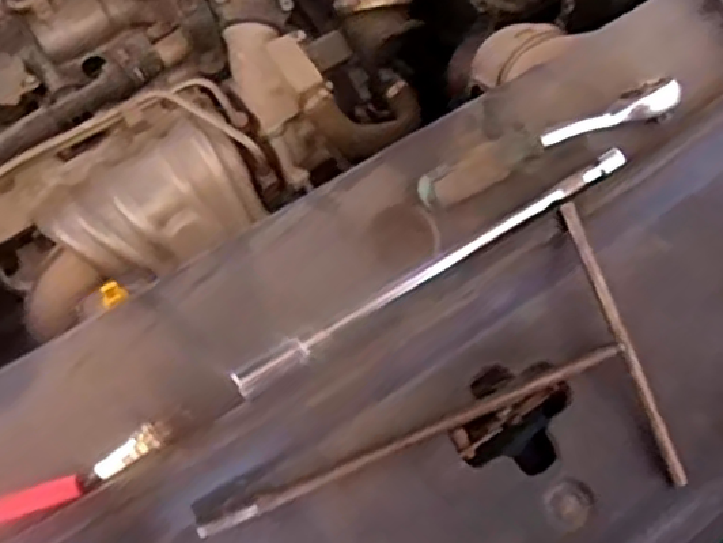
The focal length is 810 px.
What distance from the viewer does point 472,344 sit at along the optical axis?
0.53 m

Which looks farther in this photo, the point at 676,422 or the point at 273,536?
the point at 676,422

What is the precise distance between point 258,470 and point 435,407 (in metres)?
0.12

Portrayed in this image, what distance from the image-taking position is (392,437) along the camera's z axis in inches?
20.23

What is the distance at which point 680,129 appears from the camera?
58.7cm

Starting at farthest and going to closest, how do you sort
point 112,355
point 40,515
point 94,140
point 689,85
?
point 94,140 → point 689,85 → point 112,355 → point 40,515

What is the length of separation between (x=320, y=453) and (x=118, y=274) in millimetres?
291

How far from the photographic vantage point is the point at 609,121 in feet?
1.81

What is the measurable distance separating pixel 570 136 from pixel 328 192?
171mm

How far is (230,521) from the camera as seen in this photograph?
19.11 inches

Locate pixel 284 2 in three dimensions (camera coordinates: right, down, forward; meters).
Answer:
(-0.070, -0.245, 0.746)

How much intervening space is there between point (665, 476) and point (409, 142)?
0.28 m

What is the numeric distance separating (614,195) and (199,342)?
0.984 feet

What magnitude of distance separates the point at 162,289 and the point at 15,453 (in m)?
0.13

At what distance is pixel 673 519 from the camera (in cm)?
53.5

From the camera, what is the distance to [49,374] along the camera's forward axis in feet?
1.68

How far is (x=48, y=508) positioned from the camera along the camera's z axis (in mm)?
471

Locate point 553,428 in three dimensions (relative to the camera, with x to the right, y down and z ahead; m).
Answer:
(0.127, 0.103, 0.535)

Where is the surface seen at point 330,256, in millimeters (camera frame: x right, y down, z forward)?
(-20, -10, 536)

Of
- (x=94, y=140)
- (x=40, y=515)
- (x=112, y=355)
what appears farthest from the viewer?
(x=94, y=140)

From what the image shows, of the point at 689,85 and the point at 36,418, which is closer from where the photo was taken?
the point at 36,418

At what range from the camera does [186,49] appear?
29.70 inches

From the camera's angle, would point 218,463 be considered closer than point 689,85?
Yes
